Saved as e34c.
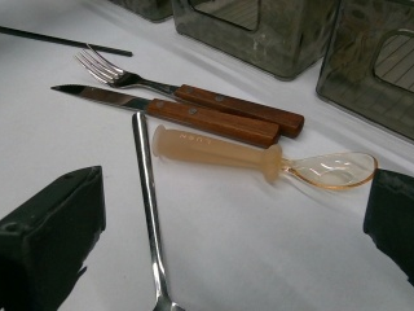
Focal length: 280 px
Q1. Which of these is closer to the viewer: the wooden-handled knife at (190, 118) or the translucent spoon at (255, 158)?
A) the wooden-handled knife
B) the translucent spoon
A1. B

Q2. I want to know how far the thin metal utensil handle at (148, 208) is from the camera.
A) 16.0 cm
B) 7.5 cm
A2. A

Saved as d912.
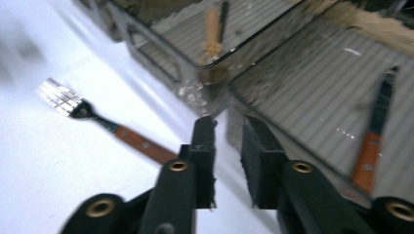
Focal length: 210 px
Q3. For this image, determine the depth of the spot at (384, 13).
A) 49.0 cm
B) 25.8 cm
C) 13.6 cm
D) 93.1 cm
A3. B

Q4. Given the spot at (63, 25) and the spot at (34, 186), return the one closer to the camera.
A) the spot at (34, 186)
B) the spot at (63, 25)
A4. A

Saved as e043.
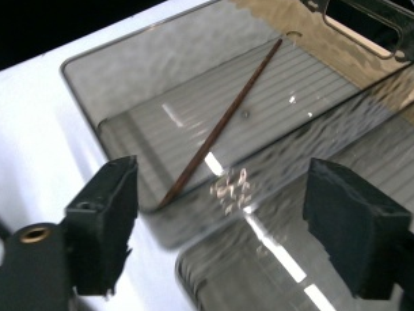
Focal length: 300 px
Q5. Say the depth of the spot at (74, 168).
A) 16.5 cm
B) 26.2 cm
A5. B

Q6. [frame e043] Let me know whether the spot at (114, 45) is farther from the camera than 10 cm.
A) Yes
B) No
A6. A

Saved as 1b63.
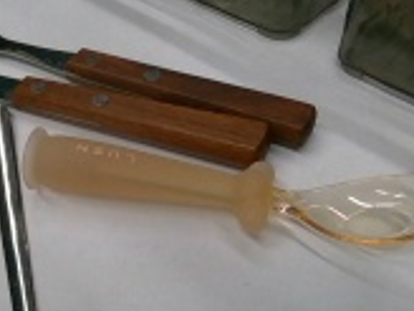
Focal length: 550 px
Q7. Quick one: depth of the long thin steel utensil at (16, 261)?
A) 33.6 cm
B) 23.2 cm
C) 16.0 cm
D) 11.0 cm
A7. C

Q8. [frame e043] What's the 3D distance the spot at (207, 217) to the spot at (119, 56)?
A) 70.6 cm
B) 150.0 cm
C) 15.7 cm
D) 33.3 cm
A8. C

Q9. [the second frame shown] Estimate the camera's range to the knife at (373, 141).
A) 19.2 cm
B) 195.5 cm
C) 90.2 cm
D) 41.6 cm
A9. A

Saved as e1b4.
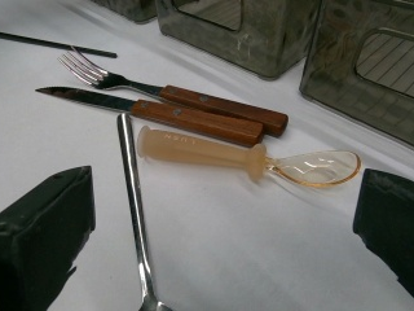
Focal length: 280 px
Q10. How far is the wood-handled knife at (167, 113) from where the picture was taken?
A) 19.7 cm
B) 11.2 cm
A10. A

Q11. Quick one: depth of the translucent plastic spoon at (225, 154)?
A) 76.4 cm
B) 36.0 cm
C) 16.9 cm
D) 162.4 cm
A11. C

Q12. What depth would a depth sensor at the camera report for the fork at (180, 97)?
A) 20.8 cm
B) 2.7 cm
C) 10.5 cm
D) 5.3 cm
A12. A

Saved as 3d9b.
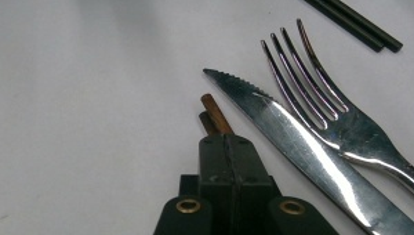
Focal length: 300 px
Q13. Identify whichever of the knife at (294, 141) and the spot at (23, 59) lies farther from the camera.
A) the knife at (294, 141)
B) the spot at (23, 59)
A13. B

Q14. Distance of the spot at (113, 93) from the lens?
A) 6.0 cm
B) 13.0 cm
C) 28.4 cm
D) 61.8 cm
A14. B

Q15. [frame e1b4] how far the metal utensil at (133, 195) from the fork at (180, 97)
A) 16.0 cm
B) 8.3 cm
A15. B

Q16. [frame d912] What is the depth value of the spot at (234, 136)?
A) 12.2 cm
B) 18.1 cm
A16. B

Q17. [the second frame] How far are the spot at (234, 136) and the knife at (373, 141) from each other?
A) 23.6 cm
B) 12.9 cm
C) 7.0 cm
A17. B

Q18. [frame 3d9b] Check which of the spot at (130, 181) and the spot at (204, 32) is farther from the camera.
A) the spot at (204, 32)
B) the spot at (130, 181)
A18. A

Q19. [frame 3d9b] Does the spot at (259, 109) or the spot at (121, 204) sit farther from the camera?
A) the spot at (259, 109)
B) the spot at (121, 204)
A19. A

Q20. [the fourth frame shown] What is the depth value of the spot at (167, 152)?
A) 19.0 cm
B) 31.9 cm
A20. A

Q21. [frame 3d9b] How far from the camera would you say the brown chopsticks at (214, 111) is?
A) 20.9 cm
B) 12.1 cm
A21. B

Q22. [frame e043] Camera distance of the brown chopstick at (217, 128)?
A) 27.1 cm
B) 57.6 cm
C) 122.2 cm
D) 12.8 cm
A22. A

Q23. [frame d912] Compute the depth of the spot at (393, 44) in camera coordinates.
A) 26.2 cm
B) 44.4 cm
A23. A

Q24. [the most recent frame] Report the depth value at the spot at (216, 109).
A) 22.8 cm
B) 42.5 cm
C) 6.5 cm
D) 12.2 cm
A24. D

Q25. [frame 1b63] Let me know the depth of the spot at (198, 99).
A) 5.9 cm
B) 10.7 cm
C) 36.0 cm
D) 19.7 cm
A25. D

